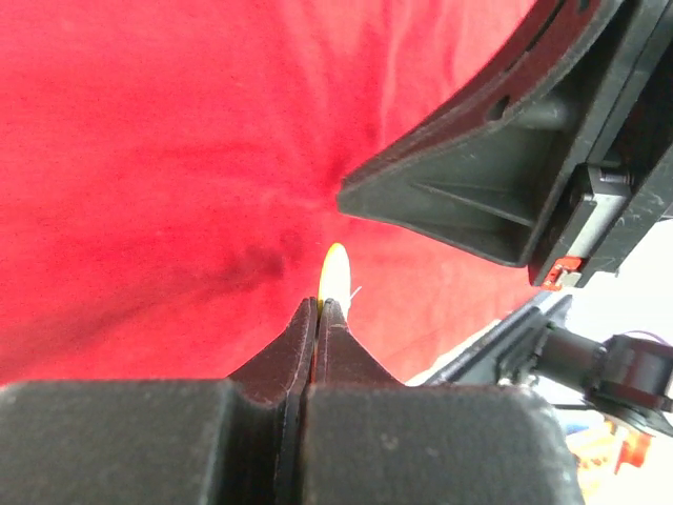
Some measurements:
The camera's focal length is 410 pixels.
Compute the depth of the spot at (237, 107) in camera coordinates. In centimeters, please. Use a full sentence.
The depth of the spot at (237, 107) is 16.5 cm.
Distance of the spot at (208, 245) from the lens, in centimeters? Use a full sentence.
In camera coordinates, the spot at (208, 245) has a depth of 17.3 cm.
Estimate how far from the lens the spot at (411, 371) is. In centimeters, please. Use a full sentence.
The camera depth at the spot at (411, 371) is 31.8 cm.
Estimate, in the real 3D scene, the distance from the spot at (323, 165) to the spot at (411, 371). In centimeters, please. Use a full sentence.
The segment joining the spot at (323, 165) and the spot at (411, 371) has a length of 18.7 cm.
